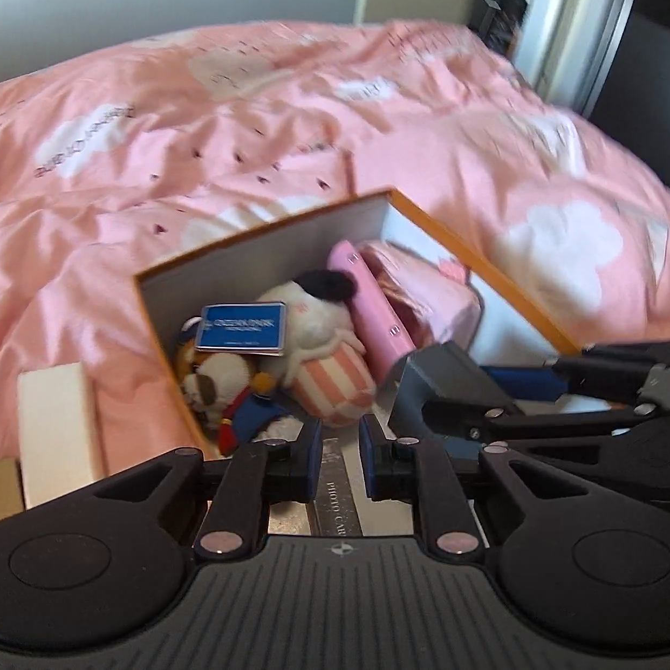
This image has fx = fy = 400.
Report the longest visible dimension of the blue tag seen at (253,327).
That's around 5.9 cm.
distance camera the blue tag seen at (253,327)
Around 26.2 cm.
From where this photo was taken, how far away is the pink case seen at (385,340)?
27.2 cm or so.
